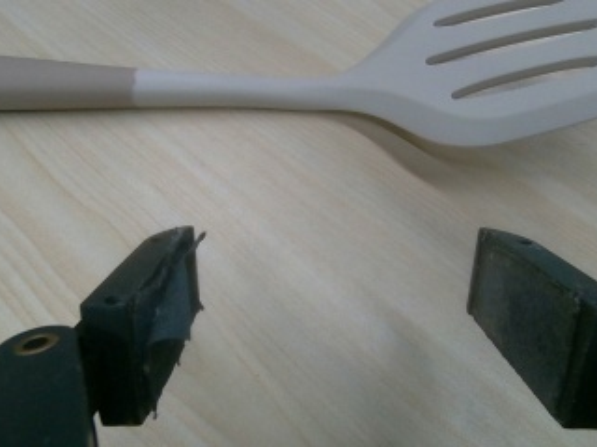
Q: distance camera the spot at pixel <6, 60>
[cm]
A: The camera is 16.2 centimeters from the spot at pixel <6, 60>.
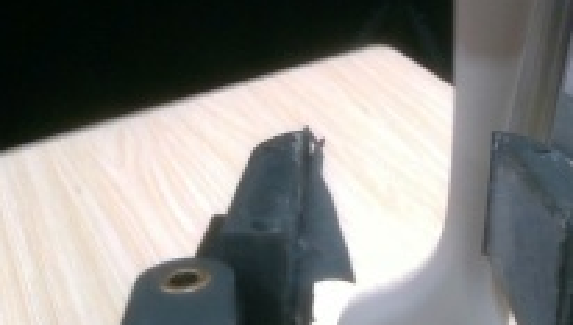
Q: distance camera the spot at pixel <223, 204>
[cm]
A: The camera is 52.4 centimeters from the spot at pixel <223, 204>.
